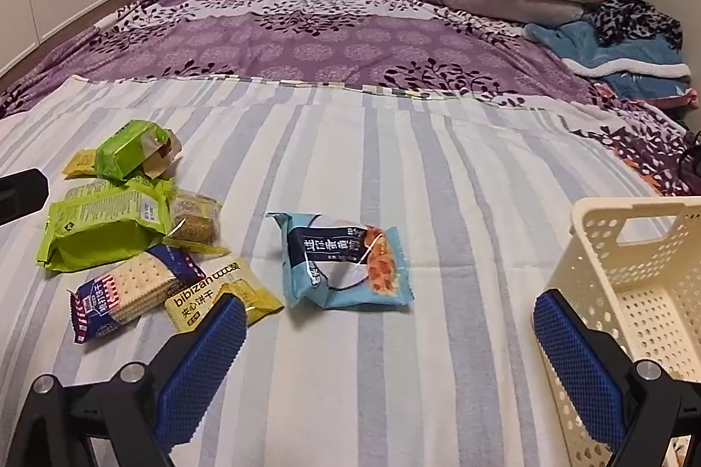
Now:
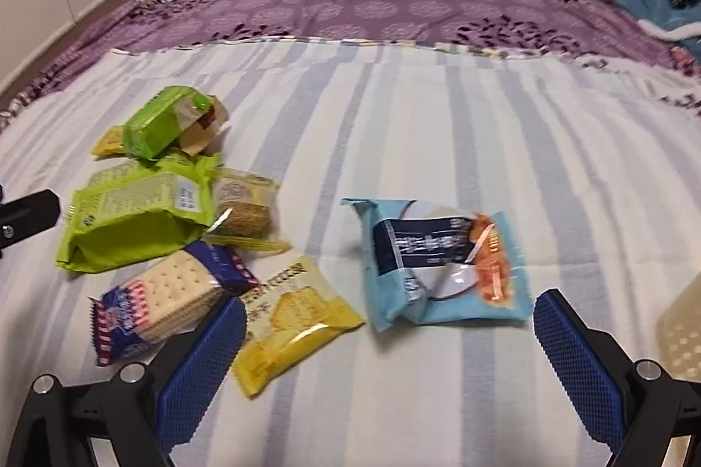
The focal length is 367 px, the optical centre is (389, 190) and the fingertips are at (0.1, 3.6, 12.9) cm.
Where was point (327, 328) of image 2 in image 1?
[255, 309]
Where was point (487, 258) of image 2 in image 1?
[377, 258]
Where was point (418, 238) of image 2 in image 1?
[321, 241]
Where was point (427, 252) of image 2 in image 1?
[327, 251]
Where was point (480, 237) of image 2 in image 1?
[372, 243]
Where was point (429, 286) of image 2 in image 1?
[329, 276]
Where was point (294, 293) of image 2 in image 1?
[231, 284]
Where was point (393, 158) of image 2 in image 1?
[312, 185]
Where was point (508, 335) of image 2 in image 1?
[394, 317]
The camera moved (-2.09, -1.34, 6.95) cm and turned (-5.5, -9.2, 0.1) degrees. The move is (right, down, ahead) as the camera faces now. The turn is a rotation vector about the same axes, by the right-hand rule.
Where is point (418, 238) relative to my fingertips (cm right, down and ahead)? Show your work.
Match in image 1: (321, 241)
Lens distortion: small
With the camera's turn undone = (321, 241) rotated by (5.5, 9.2, -0.1) degrees = (381, 205)
Shift in x = 381 - 418 = -37 px
Pixels from centre = 381 - 389 = -8 px
Depth = (focal length * move right - pixels from centre * move ahead) / shift = (367 * (-2.09) - (-8) * 6.95) / (-37) = (-767.03 - (-55.6)) / (-37) = -711.43 / (-37) = 19.2 cm
Right of the camera = (x - centre x) * depth / focal length = (418 - 389) * 19.2 / 367 = 1.5 cm
Down from the camera = (y - centre y) * depth / focal length = (238 - 190) * 19.2 / 367 = 2.5 cm
From the fingertips = (right, down, depth) - fingertips = (1.5, 2.5, 19.2) - (0.1, 3.6, 12.9) = (1.4, -1.1, 6.3) cm
Between the fingers? no
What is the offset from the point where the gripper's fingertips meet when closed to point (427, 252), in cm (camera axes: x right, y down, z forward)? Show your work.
Match in image 1: (327, 251)
Lens distortion: small
With the camera's turn undone = (327, 251) rotated by (5.5, 9.2, -0.1) degrees = (387, 215)
Shift in x = 387 - 427 = -40 px
Pixels from centre = 387 - 389 = -2 px
Depth = (focal length * move right - pixels from centre * move ahead) / shift = (367 * (-2.09) - (-2) * 6.95) / (-40) = (-767.03 - (-13.9)) / (-40) = -753.13 / (-40) = 18.8 cm
Right of the camera = (x - centre x) * depth / focal length = (427 - 389) * 18.8 / 367 = 1.9 cm
Down from the camera = (y - centre y) * depth / focal length = (252 - 190) * 18.8 / 367 = 3.2 cm
From the fingertips = (right, down, depth) - fingertips = (1.9, 3.2, 18.8) - (0.1, 3.6, 12.9) = (1.8, -0.4, 5.9) cm
Between the fingers? no
